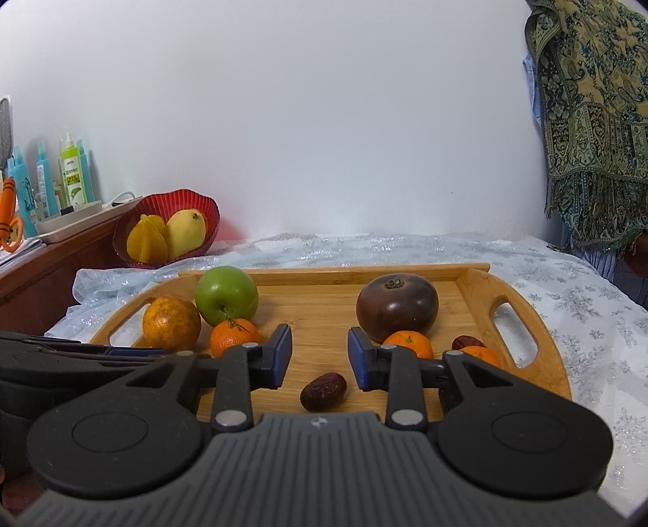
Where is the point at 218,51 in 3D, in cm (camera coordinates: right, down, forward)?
(-22.5, -45.9, 52.9)

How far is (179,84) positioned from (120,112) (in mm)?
201

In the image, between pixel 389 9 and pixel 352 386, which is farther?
pixel 389 9

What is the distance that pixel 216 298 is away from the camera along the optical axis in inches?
9.82

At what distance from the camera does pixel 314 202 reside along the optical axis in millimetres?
636

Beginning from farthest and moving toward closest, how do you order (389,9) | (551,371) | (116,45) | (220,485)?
1. (116,45)
2. (389,9)
3. (551,371)
4. (220,485)

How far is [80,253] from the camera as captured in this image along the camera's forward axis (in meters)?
0.426

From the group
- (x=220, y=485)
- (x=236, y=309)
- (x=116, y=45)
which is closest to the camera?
(x=220, y=485)

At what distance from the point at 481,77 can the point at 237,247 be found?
62.6 cm

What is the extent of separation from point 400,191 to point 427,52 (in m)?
0.312

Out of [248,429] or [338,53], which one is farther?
[338,53]

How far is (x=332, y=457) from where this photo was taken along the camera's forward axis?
0.046 meters

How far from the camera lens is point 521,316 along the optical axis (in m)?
0.196

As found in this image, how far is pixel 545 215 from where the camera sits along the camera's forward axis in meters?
0.572

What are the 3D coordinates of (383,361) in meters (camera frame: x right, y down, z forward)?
(0.022, 0.037, 0.101)

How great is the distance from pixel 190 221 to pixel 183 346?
305 millimetres

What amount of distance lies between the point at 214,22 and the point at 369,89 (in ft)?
1.291

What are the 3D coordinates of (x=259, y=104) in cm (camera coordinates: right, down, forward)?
(-12.8, -32.3, 57.0)

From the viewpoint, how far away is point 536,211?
57.1cm

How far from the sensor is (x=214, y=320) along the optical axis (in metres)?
0.252

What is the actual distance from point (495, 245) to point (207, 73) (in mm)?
681

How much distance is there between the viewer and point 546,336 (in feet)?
0.528
